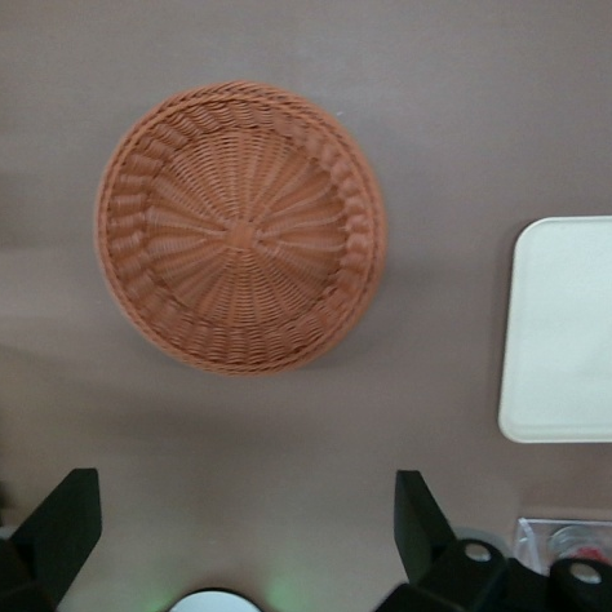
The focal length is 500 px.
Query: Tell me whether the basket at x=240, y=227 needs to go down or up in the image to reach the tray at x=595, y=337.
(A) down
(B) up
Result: A
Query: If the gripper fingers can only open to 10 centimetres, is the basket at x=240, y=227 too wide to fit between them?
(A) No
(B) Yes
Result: B
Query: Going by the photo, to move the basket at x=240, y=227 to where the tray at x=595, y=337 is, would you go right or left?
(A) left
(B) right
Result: B
